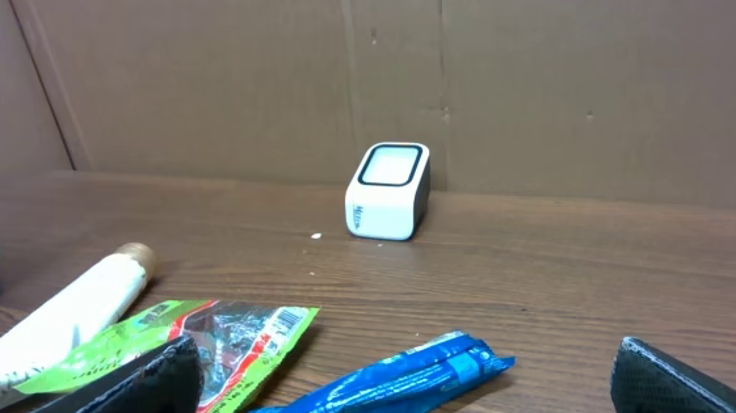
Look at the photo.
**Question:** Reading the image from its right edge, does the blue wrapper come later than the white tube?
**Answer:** No.

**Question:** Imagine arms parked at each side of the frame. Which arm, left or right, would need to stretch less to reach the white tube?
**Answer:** Left.

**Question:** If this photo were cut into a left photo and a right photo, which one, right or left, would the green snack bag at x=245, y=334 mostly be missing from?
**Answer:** Right.

